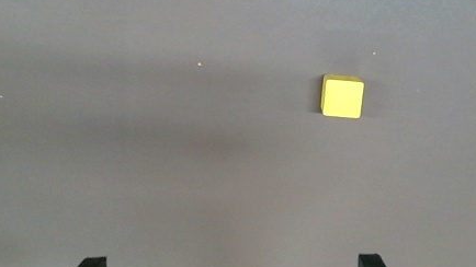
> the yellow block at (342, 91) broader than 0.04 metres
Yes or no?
yes
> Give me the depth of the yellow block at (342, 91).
21.9 inches
